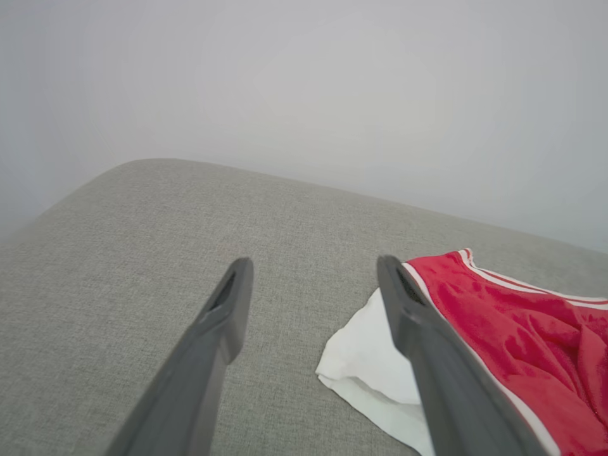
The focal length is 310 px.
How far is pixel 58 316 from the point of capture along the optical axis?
22.7 centimetres

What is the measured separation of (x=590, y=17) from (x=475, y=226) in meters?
0.370

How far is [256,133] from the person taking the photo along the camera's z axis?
562mm

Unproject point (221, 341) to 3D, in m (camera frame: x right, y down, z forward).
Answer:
(-0.019, 0.026, 0.074)

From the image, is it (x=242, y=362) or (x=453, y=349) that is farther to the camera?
(x=242, y=362)

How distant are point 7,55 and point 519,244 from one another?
0.881 metres

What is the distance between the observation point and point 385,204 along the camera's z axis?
427 mm

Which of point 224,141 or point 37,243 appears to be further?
point 224,141

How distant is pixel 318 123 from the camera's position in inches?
21.35

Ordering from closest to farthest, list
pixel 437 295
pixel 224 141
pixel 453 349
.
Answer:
pixel 453 349, pixel 437 295, pixel 224 141

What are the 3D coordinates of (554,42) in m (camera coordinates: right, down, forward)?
(0.386, -0.286, 0.441)

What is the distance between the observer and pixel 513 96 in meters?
0.490

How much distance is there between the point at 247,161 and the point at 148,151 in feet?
0.638

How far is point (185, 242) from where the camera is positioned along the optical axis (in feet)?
1.005

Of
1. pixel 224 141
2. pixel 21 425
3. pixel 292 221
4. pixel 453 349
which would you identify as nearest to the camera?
pixel 453 349

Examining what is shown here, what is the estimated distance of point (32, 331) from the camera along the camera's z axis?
21.5 cm

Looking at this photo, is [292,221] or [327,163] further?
[327,163]

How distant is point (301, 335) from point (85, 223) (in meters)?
0.248

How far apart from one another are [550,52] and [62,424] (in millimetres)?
703

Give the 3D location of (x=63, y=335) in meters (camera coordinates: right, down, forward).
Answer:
(-0.165, 0.074, 0.216)

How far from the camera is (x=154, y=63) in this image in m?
0.512

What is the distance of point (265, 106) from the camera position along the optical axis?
1.752ft

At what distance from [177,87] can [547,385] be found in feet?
2.016
